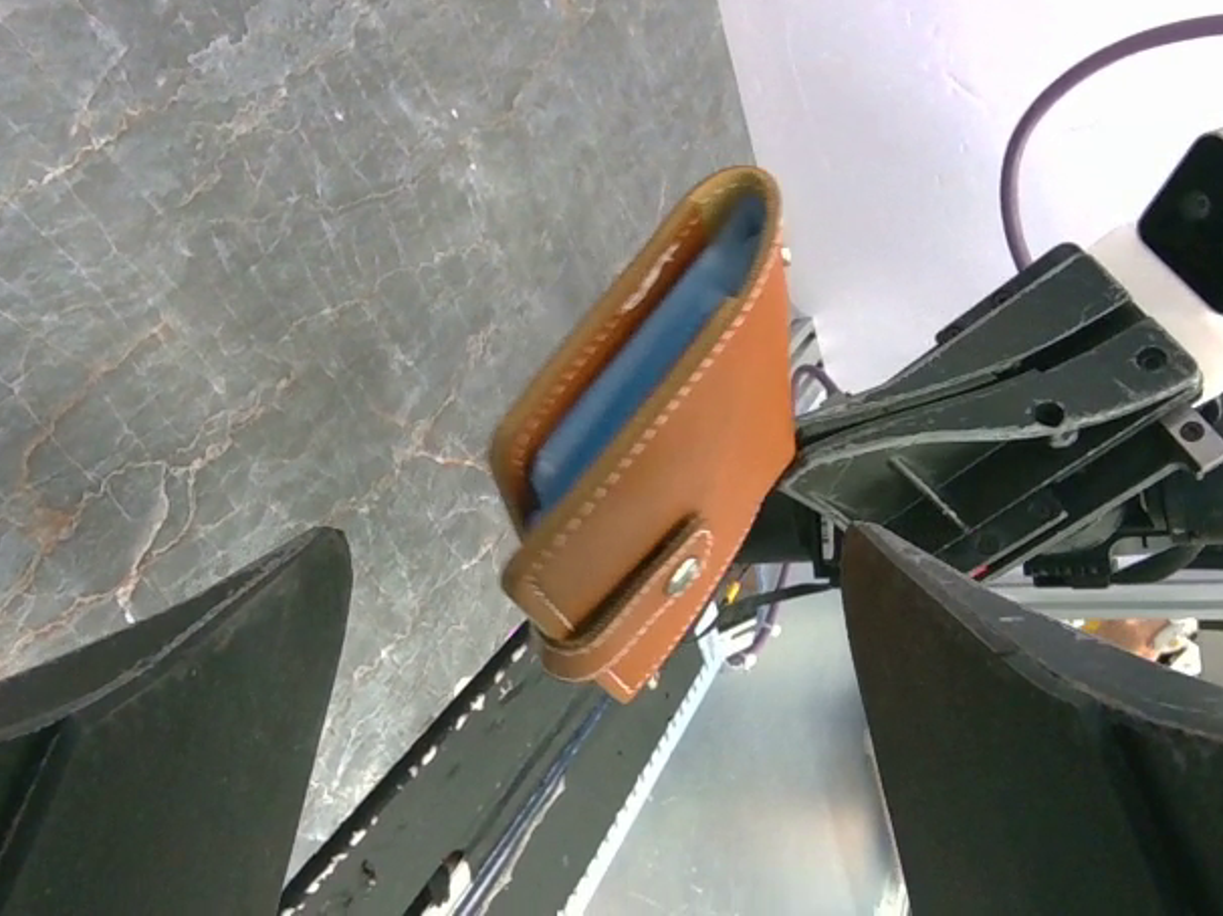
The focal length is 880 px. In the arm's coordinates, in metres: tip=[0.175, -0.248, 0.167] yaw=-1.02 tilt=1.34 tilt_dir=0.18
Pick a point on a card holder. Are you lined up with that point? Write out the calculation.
Card holder: at (644, 442)
Where the gripper would land if it went straight down: (591, 543)
Error right in the picture: about -0.011 m, after correcting for the viewing angle (in raw pixels, the point is right of the landing spot)
Error up in the picture: about 0.013 m
Picture right, in the arm's axes = (cos(yaw), sin(yaw)) = (cos(-1.02), sin(-1.02)) = (0.523, -0.852)
Picture up, in the arm's axes = (-sin(yaw), cos(yaw)) = (0.852, 0.523)
Move = error right * picture right + error up * picture up = -0.011 * (0.523, -0.852) + 0.013 * (0.852, 0.523) = (0.005, 0.016) m
Target = tip + move = (0.175, -0.248) + (0.005, 0.016) = (0.180, -0.232) m
Length of the move = sqrt(0.005^2 + 0.016^2) = 0.017 m
Lined up (within 0.02 m)? 0.017 < 0.02, so yes
